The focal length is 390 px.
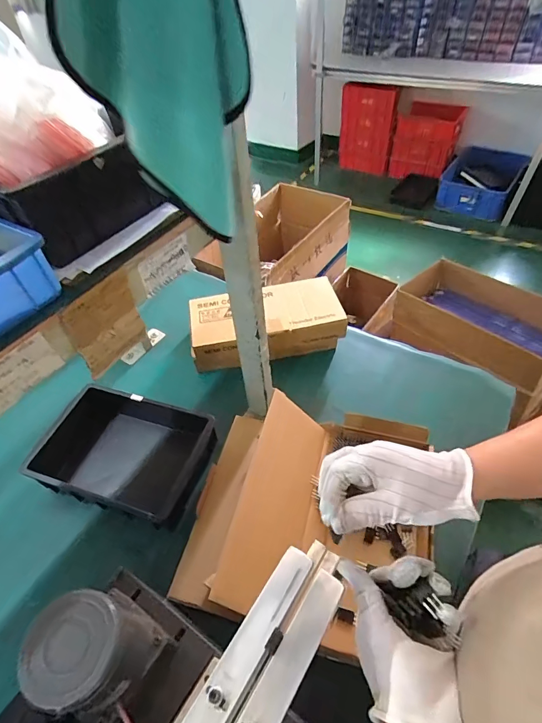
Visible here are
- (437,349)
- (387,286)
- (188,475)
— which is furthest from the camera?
(387,286)

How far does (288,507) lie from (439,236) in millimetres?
2345

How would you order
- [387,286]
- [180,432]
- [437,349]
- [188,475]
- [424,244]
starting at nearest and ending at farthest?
[188,475]
[180,432]
[437,349]
[387,286]
[424,244]

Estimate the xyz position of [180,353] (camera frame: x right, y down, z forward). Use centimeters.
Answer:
(-23.5, -2.1, 100.0)

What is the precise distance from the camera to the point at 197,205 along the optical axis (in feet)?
1.18

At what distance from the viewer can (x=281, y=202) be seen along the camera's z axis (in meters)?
1.77

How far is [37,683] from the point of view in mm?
282

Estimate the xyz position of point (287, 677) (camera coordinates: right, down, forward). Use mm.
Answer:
(12, 228, 279)

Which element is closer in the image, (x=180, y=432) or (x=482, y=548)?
(x=482, y=548)

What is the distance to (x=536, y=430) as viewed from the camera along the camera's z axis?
0.34 m

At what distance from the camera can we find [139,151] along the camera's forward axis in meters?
0.34

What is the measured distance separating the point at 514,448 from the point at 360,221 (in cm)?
243.2

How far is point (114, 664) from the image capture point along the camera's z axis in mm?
300

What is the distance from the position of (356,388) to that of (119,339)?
1.842 ft

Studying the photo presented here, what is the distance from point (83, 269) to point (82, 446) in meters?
0.52

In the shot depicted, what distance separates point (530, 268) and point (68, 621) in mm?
2798

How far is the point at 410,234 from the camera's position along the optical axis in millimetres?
2633

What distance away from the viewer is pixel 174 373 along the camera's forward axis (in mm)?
973

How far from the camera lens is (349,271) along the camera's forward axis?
1.85m

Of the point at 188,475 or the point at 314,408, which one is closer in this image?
the point at 188,475

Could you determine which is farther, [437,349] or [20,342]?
[437,349]

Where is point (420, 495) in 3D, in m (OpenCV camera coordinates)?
(0.125, 0.112, 0.321)

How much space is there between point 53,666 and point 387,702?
0.26 meters
